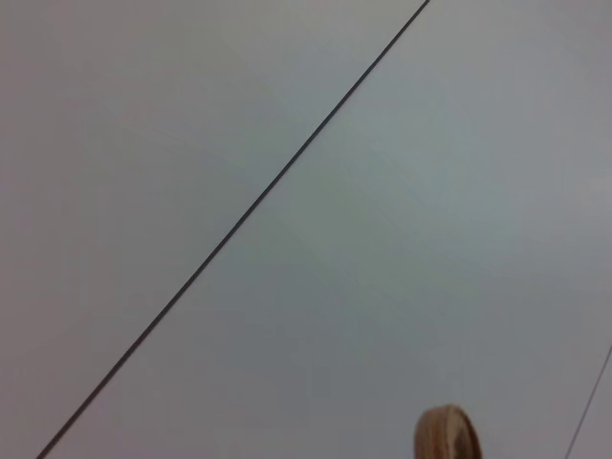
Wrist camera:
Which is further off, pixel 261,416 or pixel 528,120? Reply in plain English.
Of pixel 261,416 and pixel 528,120, the camera is farther from pixel 528,120.
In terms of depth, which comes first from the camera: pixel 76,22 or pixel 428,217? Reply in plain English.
Between pixel 76,22 and pixel 428,217, the one more in the foreground is pixel 76,22.
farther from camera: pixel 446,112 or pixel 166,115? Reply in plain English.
In terms of distance to the camera, between pixel 446,112 and pixel 166,115 the larger belongs to pixel 446,112.
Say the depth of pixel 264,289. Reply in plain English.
The range from the camera to pixel 264,289 is 0.39 metres.
